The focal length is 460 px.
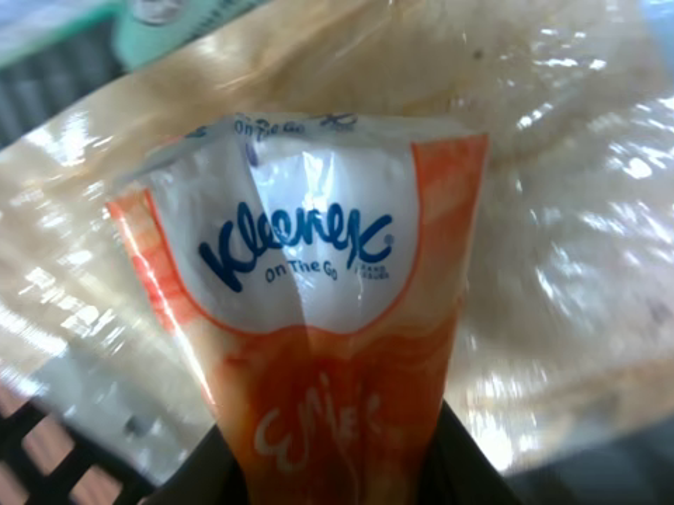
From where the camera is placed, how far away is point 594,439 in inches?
5.98

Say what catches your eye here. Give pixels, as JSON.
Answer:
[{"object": "crinkled clear plastic bag", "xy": [594, 223]}]

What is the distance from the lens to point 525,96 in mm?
111

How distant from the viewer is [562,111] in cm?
11.2

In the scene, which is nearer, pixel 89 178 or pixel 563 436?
pixel 89 178

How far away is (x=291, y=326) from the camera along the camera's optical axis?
0.07m

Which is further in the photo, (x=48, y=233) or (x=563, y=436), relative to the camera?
(x=563, y=436)

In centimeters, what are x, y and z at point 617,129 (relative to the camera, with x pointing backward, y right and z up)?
(-11.3, 6.8, 3.0)

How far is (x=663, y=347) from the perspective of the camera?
13.4cm

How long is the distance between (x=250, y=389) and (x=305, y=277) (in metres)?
0.02

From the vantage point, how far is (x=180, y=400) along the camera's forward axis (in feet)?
0.43

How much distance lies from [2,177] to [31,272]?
24 mm

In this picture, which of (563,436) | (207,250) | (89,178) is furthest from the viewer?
(563,436)

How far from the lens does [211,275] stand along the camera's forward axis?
6.5 centimetres

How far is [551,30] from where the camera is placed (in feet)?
0.35

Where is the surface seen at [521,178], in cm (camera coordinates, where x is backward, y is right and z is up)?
(-12.1, 4.8, 1.9)
